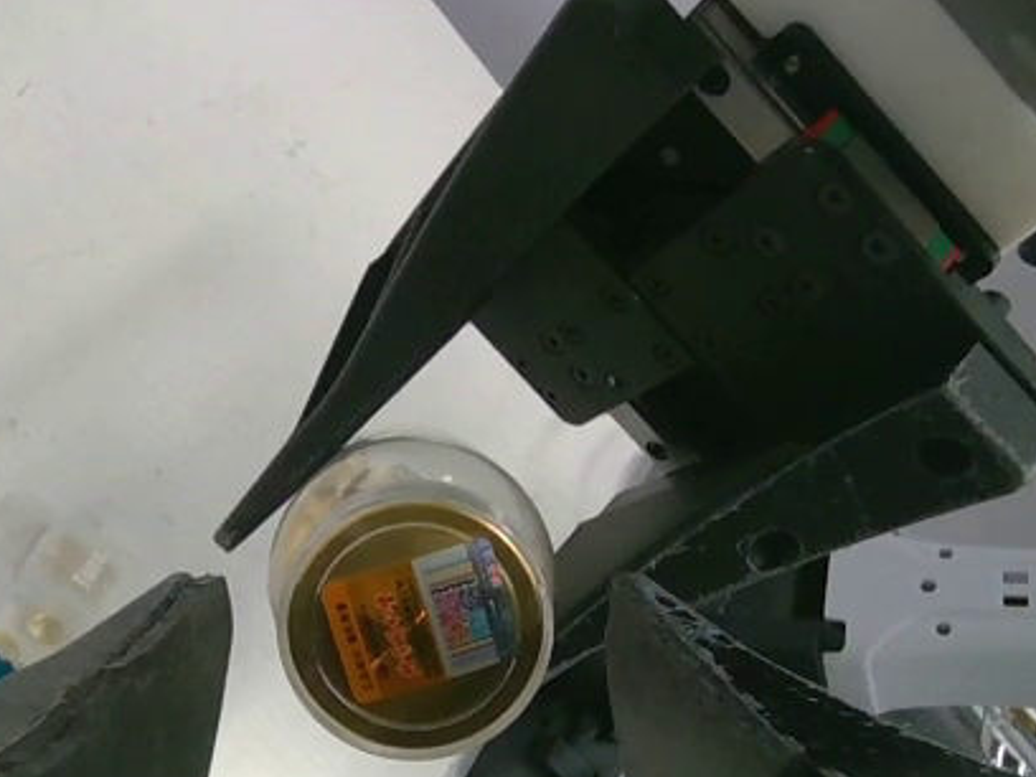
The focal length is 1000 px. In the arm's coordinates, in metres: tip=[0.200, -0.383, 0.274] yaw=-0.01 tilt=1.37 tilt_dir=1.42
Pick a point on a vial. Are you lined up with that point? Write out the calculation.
Vial: at (407, 552)
Spot straight below the gripper: (413, 592)
Error right in the picture ≈ -0.007 m
Error up in the picture ≈ 0.003 m
Picture right, in the arm's axes = (cos(yaw), sin(yaw)) = (cos(-0.01), sin(-0.01)) = (1.000, -0.010)
Picture up, in the arm's axes = (-sin(yaw), cos(yaw)) = (0.010, 1.000)
Move = error right × picture right + error up × picture up = -0.007 × (1.000, -0.010) + 0.003 × (0.010, 1.000) = (-0.007, 0.003) m
Target = tip + move = (0.200, -0.383) + (-0.007, 0.003) = (0.193, -0.380) m
Distance to move = √((-0.007)² + 0.003²) = 0.008 m
Lined up (within 0.02 m)? 0.008 < 0.02, so yes
